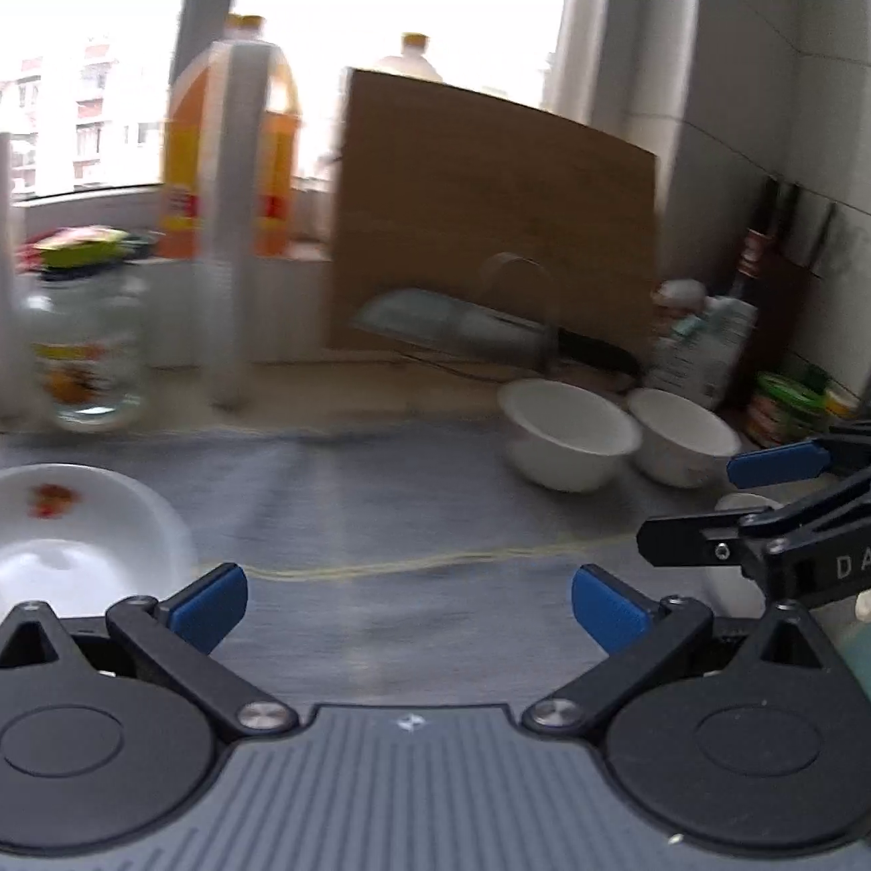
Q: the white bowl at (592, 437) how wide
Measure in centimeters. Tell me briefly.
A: Best guess: 8.8 centimeters.
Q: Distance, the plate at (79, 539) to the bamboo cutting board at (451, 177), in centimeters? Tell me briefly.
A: It's about 39.3 centimeters.
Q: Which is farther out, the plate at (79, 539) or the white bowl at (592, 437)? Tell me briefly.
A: I think the white bowl.
